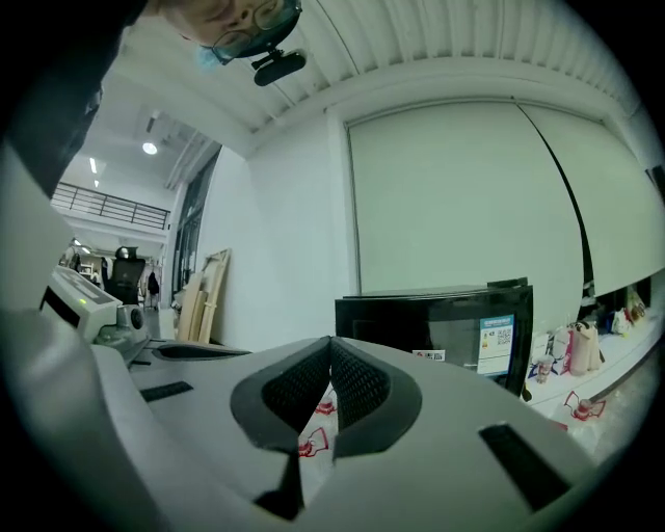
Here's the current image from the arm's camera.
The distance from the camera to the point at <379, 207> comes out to 107 cm.
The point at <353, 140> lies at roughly 125 cm from the camera.
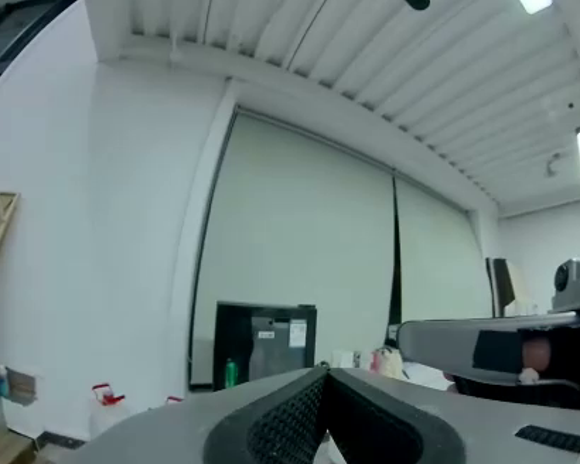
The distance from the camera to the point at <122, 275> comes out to 110 cm.
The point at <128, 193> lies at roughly 123 cm from the camera.
